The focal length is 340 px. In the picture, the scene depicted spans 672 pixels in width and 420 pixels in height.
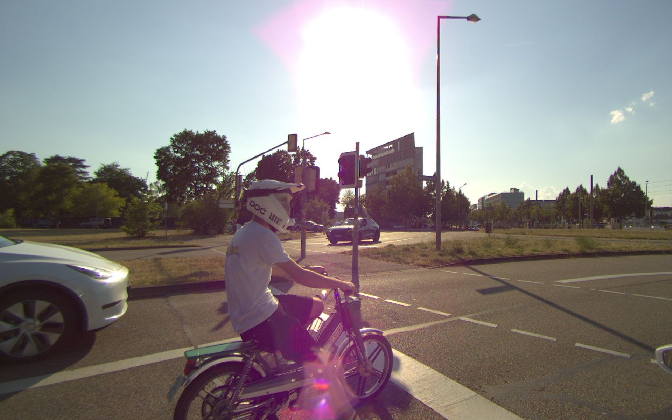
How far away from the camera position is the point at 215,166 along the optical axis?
72552mm

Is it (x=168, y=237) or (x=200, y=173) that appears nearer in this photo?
(x=168, y=237)

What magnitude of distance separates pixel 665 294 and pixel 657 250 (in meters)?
11.2

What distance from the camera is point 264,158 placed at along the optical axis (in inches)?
2707

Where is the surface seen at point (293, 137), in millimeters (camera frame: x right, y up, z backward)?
(-2507, 4053, -19265)

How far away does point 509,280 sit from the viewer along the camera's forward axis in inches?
309

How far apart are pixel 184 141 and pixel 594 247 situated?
7715 cm

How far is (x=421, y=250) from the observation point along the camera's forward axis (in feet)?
41.5

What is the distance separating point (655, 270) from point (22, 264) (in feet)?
44.5

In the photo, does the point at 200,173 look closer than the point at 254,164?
No

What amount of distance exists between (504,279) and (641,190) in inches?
3444

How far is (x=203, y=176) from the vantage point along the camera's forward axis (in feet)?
247

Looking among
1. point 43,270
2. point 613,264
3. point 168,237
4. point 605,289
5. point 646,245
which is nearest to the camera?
point 43,270

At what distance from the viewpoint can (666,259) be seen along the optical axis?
12179 mm

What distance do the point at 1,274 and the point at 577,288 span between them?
8.92 meters

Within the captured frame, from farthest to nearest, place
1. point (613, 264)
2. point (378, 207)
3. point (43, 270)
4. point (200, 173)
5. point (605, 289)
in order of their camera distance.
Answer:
point (200, 173) > point (378, 207) > point (613, 264) > point (605, 289) > point (43, 270)

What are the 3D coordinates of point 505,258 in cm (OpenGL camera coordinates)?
(575, -151, -1188)

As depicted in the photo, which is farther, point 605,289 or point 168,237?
point 168,237

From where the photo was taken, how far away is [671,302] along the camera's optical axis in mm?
6054

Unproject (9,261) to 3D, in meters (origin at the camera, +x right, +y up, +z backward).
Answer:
(-3.19, -0.46, -3.34)

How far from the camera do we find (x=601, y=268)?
9.81 metres

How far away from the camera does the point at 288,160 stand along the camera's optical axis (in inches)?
2607

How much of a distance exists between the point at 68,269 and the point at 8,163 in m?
95.3
